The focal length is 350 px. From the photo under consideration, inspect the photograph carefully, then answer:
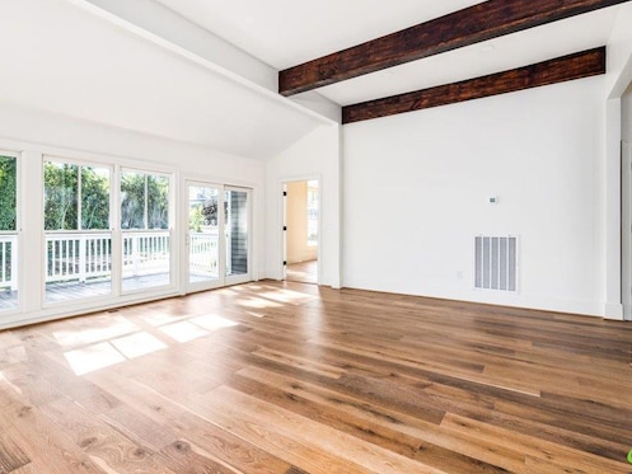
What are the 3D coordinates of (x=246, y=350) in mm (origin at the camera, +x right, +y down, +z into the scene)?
(-635, 1000, 3100)

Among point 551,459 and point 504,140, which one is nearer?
point 551,459

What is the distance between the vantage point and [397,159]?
5767mm

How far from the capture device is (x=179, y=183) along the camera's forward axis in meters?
5.41

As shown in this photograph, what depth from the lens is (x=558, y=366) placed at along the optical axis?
2.94 metres

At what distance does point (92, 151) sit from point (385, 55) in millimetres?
3767

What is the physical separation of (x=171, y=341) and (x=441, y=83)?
493 cm

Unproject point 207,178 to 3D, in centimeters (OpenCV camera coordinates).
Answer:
(-189, -102, 590)

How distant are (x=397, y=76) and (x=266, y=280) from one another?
4.35 m

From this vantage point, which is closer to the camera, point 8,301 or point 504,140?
point 8,301

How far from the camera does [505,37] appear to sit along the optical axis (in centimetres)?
392

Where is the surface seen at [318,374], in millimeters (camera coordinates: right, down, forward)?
(4, 1019, 2656)

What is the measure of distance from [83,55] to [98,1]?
0.84m

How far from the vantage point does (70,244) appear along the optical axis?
4.27 m

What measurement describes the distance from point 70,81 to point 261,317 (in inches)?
132

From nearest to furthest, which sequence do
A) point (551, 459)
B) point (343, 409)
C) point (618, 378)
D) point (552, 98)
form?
1. point (551, 459)
2. point (343, 409)
3. point (618, 378)
4. point (552, 98)

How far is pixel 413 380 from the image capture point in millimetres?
2610

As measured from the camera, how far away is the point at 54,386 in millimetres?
2308

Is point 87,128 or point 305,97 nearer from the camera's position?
point 87,128

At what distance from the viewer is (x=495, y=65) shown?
4.65 metres

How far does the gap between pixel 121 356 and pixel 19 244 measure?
205 centimetres

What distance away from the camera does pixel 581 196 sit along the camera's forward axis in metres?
4.55

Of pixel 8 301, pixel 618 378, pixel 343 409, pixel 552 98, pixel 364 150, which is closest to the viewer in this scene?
pixel 343 409
